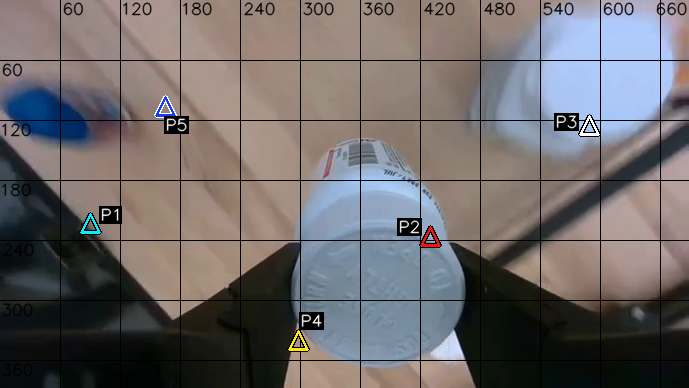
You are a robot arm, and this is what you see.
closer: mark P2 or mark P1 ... mark P2
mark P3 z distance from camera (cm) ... 11.2
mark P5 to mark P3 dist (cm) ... 37.4
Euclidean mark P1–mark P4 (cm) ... 28.0
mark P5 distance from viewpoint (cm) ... 36.6
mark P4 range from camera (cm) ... 40.6
